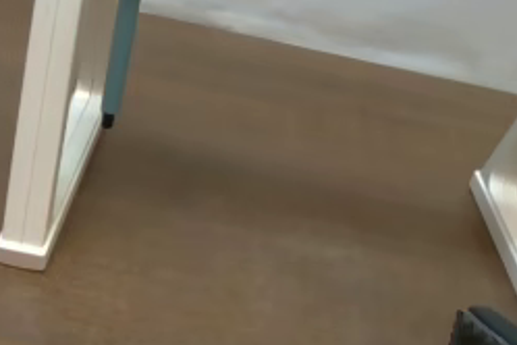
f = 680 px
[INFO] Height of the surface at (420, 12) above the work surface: 5.1cm
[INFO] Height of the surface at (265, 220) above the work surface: 0.0cm
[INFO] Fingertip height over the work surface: 17.3cm
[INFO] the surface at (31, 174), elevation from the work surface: 4.7cm
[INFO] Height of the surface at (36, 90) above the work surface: 8.6cm
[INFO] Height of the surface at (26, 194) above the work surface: 3.6cm
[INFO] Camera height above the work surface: 24.9cm
